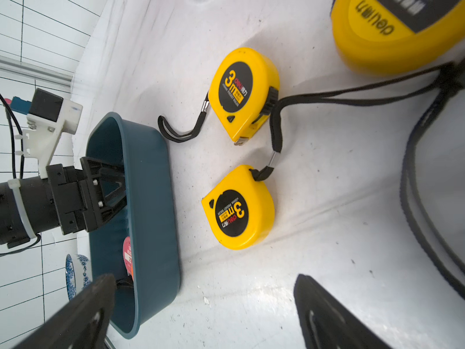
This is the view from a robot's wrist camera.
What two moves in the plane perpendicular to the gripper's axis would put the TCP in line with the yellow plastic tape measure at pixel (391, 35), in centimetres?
Move the gripper 8.3 cm right and 10.1 cm up.
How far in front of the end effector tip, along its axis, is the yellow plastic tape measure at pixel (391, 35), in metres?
0.043 m in the pointing direction.
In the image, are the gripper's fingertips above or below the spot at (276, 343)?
The gripper's fingertips appear above the spot at (276, 343) in the image.
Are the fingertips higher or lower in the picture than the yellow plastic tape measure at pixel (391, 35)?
In the picture, the fingertips appear lower than the yellow plastic tape measure at pixel (391, 35).
